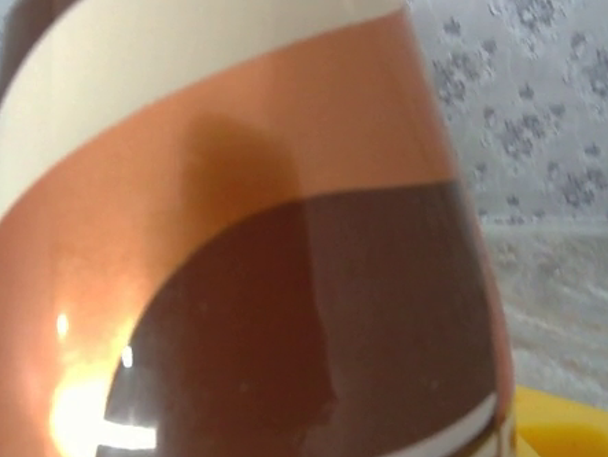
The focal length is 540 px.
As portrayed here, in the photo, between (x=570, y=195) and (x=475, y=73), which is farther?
(x=570, y=195)

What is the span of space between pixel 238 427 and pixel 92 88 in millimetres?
34

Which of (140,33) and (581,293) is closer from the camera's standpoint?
(140,33)

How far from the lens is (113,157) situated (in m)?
0.049

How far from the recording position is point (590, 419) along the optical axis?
2.87 inches

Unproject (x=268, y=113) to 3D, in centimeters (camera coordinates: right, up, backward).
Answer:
(-0.3, 1.1, -5.1)

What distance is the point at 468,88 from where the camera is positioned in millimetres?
436

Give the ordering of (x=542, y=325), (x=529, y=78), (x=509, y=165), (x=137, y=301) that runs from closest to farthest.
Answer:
(x=137, y=301)
(x=529, y=78)
(x=542, y=325)
(x=509, y=165)

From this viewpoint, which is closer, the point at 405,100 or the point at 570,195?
the point at 405,100

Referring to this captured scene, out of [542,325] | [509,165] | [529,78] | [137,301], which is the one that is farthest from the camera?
[509,165]

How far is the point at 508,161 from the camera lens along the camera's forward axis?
490 mm

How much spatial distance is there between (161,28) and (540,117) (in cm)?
45.4

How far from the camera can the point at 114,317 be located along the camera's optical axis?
4.8 cm

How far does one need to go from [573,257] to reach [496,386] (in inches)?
19.13

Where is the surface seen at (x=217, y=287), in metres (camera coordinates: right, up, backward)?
(-0.008, -0.005, -0.048)

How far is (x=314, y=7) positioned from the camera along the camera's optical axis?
0.055 m

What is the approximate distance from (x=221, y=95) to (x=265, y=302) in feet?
0.065

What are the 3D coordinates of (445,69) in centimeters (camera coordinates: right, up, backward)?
(11.3, 12.7, -42.6)

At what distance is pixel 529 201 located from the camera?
52.3 cm

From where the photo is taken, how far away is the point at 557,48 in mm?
396

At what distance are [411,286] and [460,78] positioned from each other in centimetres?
41.3

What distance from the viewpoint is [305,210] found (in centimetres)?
5.1

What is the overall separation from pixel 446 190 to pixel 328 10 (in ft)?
0.079
